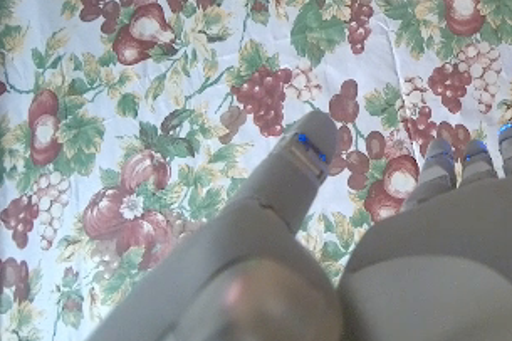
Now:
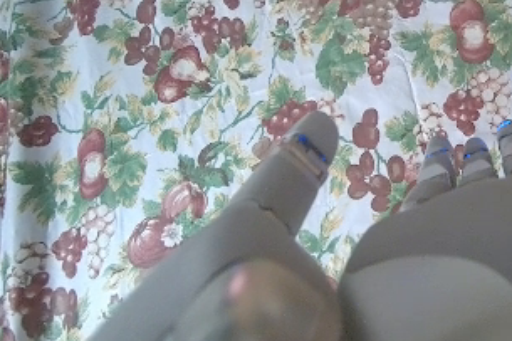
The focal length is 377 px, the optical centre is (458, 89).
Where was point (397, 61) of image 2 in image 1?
[379, 29]
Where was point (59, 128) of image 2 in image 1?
[7, 87]
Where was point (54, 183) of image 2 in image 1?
[2, 147]
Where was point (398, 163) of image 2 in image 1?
[378, 139]
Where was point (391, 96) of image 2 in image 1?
[373, 67]
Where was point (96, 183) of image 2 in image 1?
[49, 149]
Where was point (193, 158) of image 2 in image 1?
[156, 126]
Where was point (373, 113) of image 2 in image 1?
[352, 85]
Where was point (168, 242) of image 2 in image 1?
[127, 214]
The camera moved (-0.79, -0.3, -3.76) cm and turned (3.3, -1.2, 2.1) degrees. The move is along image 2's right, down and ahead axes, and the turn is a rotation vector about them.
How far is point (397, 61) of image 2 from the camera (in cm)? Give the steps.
Same point in image 1: (379, 29)
Lens distortion: small, but non-square pixels can throw off triangulation
Depth ≈ 57.0 cm
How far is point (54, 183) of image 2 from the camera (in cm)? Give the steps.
Same point in image 1: (2, 147)
Lens distortion: small, but non-square pixels can throw off triangulation
Depth ≈ 56.7 cm
